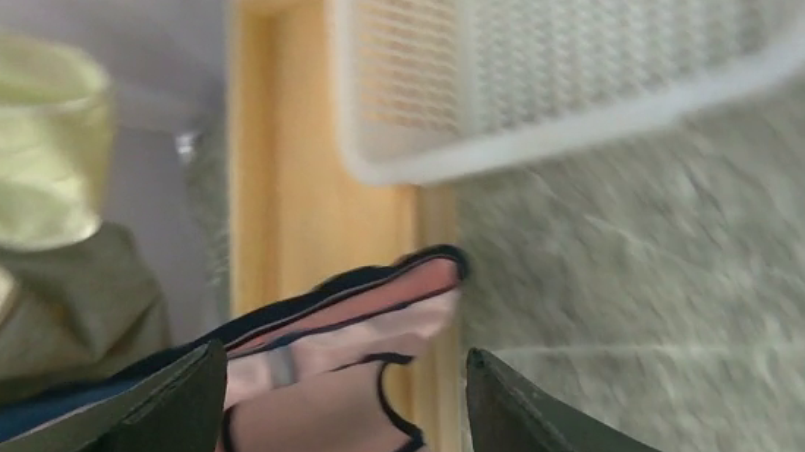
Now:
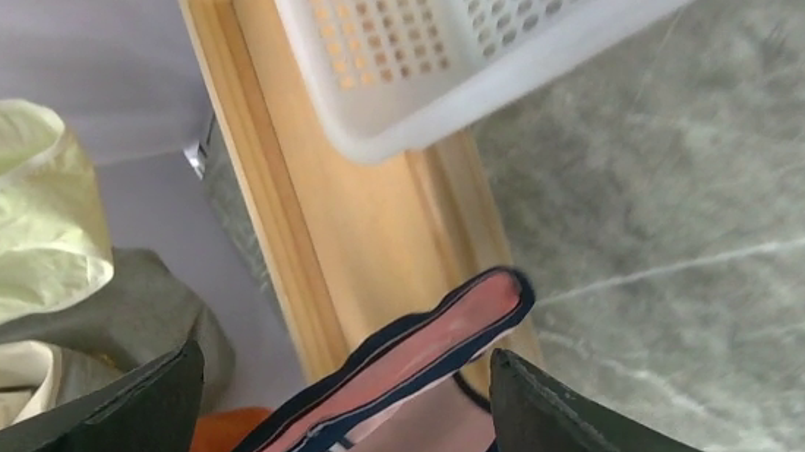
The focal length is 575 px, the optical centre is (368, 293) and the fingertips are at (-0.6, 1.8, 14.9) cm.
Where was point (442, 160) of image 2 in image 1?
[424, 205]
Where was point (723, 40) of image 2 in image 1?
[673, 177]
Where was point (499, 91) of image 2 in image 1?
[499, 155]
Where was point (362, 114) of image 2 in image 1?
[373, 143]
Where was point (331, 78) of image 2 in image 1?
[357, 105]
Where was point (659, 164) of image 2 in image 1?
[600, 261]
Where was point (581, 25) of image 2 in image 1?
[570, 128]
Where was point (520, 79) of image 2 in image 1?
[514, 155]
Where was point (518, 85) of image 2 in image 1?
[512, 159]
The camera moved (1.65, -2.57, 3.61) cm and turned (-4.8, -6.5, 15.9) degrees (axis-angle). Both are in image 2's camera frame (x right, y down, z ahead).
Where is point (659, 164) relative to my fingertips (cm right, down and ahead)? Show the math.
Match in image 1: (600, 261)
Lens distortion: small
Without the rotation = (600, 261) rotated by (4.8, 6.5, -15.9) degrees = (657, 134)
Parallax in y = 134 - 164 = -30 px
Pixels from centre = 134 - 293 = -159 px
Depth = (focal length × move down - pixels from centre × move ahead) / parallax = (575 × (-2.57) - (-159) × 3.61) / (-30) = (-1477.75 - (-573.99)) / (-30) = -903.76 / (-30) = 30.1 cm
Right of the camera ≈ 15.4 cm
Down from the camera ≈ -6.8 cm
From the fingertips = (right, down, depth) - fingertips = (15.4, -6.8, 30.1) - (-0.6, 1.8, 14.9) = (16.0, -8.6, 15.2) cm
Between the fingers? no
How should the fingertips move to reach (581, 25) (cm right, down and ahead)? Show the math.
Match in image 1: (570, 128)
Lens distortion: small
Without the rotation = (570, 128) rotated by (4.8, 6.5, -15.9) degrees = (589, 3)
Parallax in y = 3 - 25 = -22 px
Pixels from centre = 3 - 293 = -290 px
Depth = (focal length × move down - pixels from centre × move ahead) / parallax = (575 × (-2.57) - (-290) × 3.61) / (-22) = (-1477.75 - (-1046.9)) / (-22) = -430.85 / (-22) = 19.6 cm
Right of the camera = (x - centre x) × depth / focal length = (581 - 368) × 19.6 / 575 = 7.3 cm
Down from the camera = (y - centre y) × depth / focal length = (25 - 293) × 19.6 / 575 = -9.1 cm
From the fingertips = (right, down, depth) - fingertips = (7.3, -9.1, 19.6) - (-0.6, 1.8, 14.9) = (7.9, -10.9, 4.7) cm
Between the fingers? no
